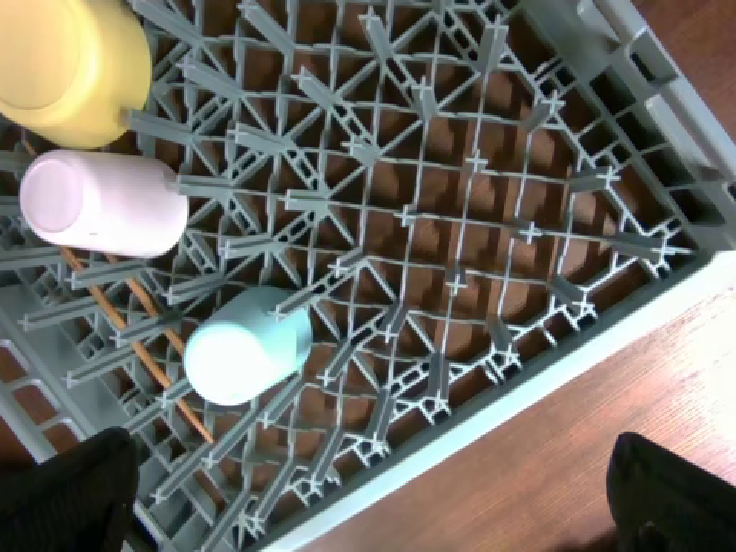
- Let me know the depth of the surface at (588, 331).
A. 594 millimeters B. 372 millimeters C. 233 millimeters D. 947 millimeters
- B
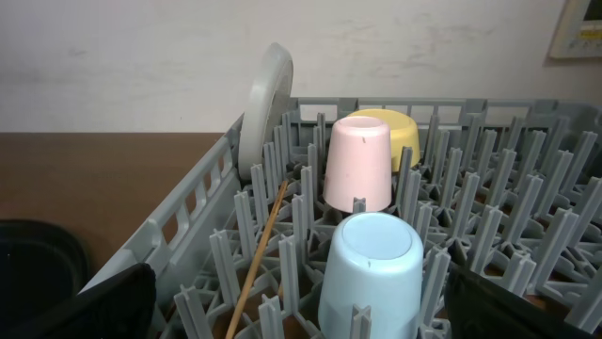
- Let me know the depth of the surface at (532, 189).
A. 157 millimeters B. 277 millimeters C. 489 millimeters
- B
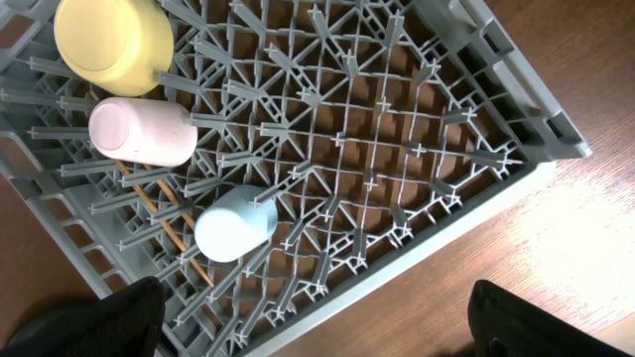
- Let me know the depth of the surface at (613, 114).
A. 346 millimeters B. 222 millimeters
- A
